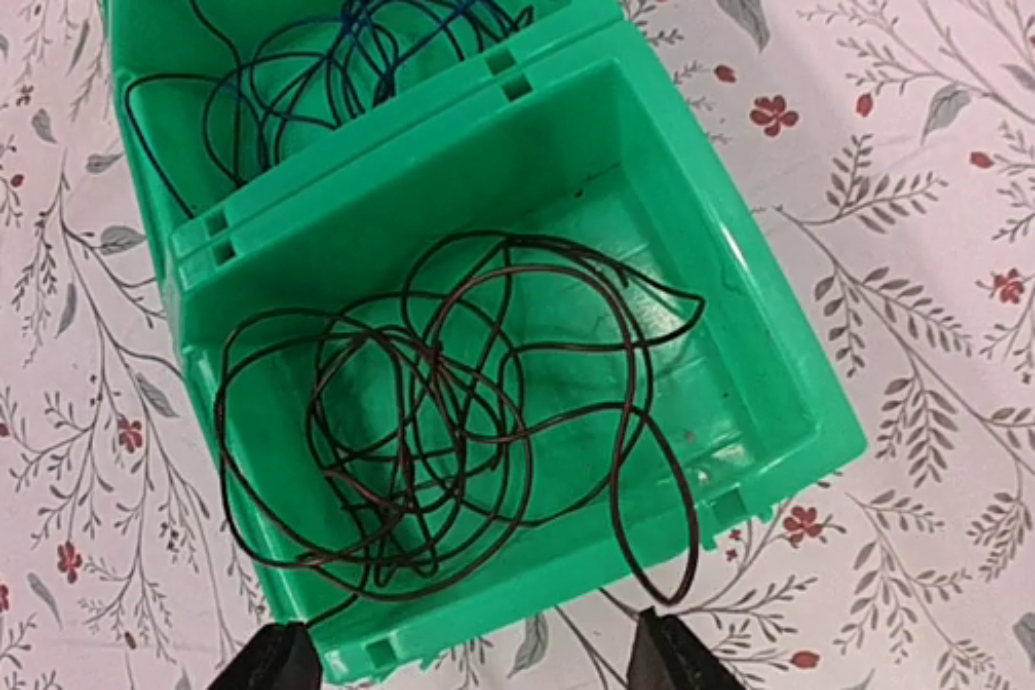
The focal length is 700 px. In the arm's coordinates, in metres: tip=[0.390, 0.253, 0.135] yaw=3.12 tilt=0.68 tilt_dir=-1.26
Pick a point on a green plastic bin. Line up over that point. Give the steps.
Green plastic bin: pixel (582, 146)
Spot straight below the gripper: (534, 573)
Gap right in the image ~ 0.014 m
Gap up in the image ~ 0.114 m
Image right, in the arm's axes = (cos(yaw), sin(yaw)) = (cos(3.12), sin(3.12)) = (-1.000, 0.022)
Image up, in the arm's axes = (-sin(yaw), cos(yaw)) = (-0.022, -1.000)
Move = gap right * image right + gap up * image up = 0.014 * (-1.000, 0.022) + 0.114 * (-0.022, -1.000) = (-0.017, -0.114) m
Goal = tip + move = (0.390, 0.253) + (-0.017, -0.114) = (0.373, 0.139) m
Distance to move = sqrt((-0.017)**2 + (-0.114)**2) = 0.115 m
Lined up before the move (within 0.02 m)? 0.115 >= 0.02, so no
